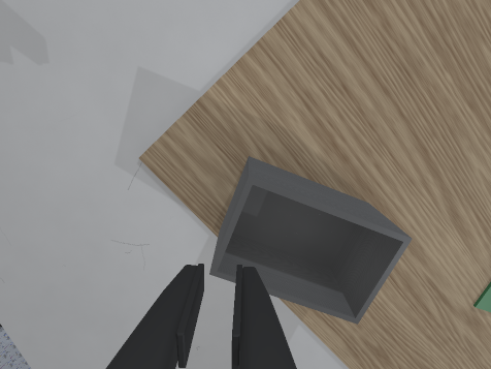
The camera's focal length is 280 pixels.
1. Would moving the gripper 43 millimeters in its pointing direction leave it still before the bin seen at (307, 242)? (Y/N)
Y
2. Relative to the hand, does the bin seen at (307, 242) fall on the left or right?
right
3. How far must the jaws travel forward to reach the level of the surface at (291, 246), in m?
0.106 meters
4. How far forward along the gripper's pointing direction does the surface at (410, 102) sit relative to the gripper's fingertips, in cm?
10.8 centimeters
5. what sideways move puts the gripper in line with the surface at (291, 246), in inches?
1.9 inches right
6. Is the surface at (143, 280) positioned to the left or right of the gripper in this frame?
left
